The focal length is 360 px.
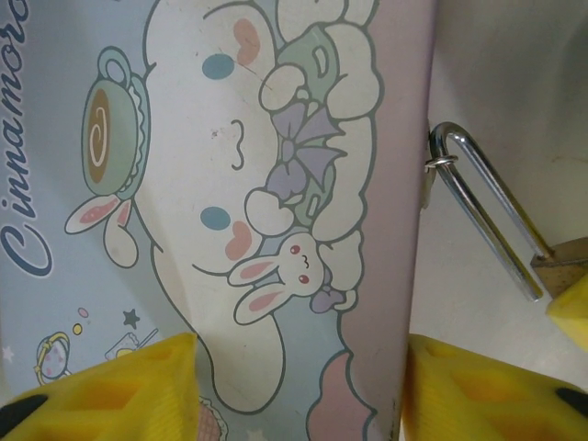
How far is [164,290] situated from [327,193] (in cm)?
5.3

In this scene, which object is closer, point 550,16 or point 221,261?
point 221,261

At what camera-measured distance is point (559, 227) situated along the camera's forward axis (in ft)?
0.403

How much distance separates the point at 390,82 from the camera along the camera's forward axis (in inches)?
3.01

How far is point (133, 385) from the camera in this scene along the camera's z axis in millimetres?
69

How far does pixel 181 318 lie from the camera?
0.098 meters

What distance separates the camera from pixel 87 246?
108 mm

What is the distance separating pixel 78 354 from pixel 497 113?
161 mm

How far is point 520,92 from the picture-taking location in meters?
0.123

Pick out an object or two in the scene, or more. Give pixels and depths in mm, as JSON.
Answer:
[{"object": "cartoon box", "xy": [230, 184], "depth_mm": 89}]

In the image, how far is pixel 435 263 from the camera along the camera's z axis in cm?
13.9

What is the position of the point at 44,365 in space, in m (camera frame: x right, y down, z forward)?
(-0.081, 0.047, 0.116)

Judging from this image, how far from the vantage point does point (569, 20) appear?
0.380 feet

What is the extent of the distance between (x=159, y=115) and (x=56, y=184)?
0.143 ft

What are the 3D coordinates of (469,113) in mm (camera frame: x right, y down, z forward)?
(63, -38, 129)

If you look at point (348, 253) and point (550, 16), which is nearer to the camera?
point (348, 253)

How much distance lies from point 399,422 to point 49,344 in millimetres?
108

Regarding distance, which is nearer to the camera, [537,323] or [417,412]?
[417,412]
